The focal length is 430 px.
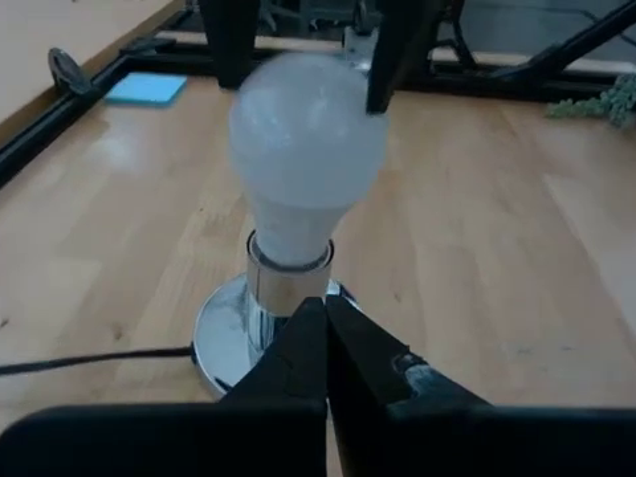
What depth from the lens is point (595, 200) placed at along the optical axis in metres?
0.39

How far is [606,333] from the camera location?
27.5 cm

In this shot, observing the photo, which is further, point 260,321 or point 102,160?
point 102,160

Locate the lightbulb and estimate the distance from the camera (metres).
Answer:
[300,139], 0.144 metres

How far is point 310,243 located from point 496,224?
22.9 cm

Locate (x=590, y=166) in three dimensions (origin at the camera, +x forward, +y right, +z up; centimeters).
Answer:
(43.6, 26.4, 7.0)

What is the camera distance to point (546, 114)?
1.707 feet

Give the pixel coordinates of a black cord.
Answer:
(19, 367)

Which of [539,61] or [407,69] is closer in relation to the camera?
[407,69]

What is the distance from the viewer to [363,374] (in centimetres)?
6.9

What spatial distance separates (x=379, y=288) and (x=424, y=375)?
0.729 ft

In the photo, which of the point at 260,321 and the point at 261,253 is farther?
the point at 260,321

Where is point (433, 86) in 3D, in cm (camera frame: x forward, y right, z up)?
(54.2, 14.2, 18.7)

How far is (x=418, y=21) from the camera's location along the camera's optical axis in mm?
118

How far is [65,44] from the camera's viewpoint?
60.4 centimetres

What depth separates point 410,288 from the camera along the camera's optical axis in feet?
0.95

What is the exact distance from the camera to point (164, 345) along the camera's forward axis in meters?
0.24

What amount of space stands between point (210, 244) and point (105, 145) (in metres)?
0.18

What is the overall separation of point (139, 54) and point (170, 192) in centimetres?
30.6
